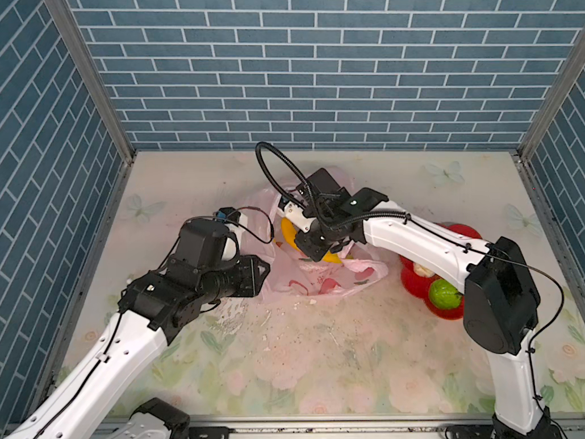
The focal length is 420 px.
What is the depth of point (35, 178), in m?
0.852
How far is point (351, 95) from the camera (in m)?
1.115
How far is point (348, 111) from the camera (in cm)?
115.7
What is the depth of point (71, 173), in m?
0.981
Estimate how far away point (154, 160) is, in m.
1.233
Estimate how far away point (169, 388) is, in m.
0.823
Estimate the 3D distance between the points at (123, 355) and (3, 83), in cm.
59.5
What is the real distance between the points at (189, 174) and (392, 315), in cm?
67.9
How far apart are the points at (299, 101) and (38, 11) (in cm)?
61.3
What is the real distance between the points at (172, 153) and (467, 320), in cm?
99.6
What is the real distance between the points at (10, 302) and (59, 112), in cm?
41.6
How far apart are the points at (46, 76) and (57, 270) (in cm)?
42.5
